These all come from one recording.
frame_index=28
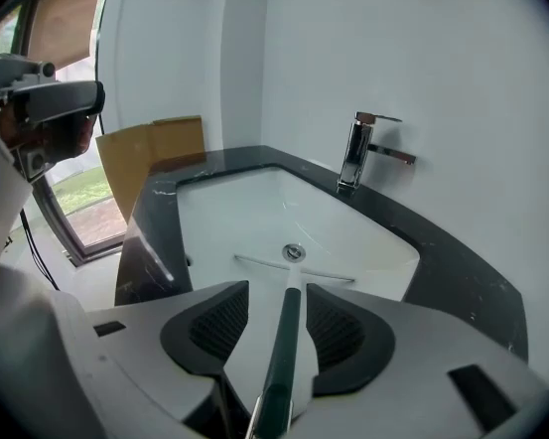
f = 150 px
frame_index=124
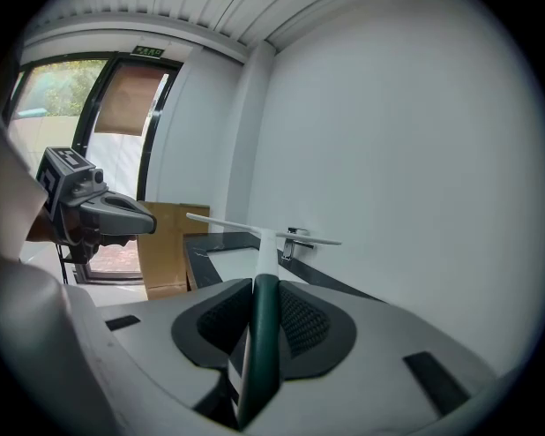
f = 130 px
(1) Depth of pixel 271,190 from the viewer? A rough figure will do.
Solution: I'd estimate 85cm.
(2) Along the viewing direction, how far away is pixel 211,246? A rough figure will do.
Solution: Around 68cm.
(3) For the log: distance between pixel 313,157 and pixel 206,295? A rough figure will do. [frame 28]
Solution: Roughly 47cm.
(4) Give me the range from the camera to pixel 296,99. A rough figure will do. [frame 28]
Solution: About 40cm.
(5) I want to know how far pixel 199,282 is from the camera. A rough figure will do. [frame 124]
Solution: Roughly 39cm.
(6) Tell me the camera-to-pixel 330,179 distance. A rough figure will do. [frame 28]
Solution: Pixel 330,179 sits about 35cm away.
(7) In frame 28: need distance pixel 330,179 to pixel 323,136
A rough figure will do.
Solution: Roughly 14cm.
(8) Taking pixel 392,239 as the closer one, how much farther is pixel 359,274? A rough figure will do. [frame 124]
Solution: Something like 8cm.
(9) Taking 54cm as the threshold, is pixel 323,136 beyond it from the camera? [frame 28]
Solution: No
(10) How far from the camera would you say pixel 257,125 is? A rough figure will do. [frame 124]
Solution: The camera is 93cm from pixel 257,125.
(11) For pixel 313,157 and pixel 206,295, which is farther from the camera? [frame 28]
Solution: Pixel 313,157.
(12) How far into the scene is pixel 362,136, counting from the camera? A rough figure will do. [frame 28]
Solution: Looks like 25cm.
